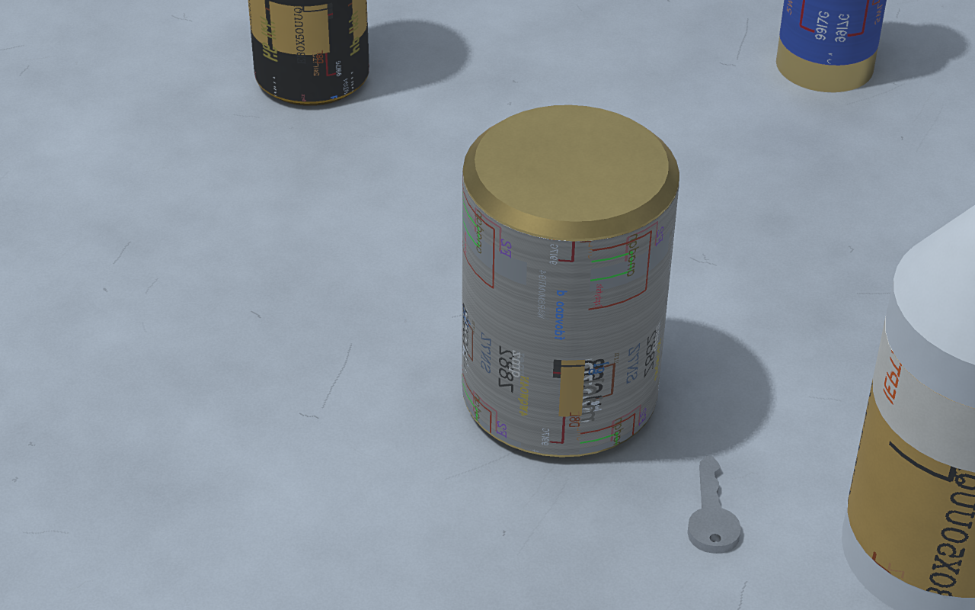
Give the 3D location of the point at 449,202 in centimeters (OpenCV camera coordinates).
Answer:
(-1.6, -4.4, 78.7)

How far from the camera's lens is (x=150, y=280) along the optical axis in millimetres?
747

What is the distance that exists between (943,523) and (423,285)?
0.25 m

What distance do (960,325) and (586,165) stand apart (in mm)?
143

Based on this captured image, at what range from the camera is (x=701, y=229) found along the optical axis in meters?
0.78

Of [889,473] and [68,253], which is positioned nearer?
[889,473]

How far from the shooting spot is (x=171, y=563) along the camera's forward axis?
0.63 m

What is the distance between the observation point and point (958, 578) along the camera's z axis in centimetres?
60.2

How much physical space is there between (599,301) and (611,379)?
0.04m

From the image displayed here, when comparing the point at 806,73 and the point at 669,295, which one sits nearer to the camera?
the point at 669,295

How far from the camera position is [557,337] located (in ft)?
2.07

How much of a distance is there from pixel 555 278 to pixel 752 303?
0.499ft

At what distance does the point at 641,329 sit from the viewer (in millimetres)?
642

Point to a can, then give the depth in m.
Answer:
(565, 277), 0.613 m

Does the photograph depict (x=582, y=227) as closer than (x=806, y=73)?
Yes

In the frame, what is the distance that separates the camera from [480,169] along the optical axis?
2.044 ft

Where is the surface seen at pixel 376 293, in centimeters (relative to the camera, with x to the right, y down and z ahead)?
(-4.5, -0.5, 74.2)

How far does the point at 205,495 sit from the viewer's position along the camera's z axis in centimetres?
65.9
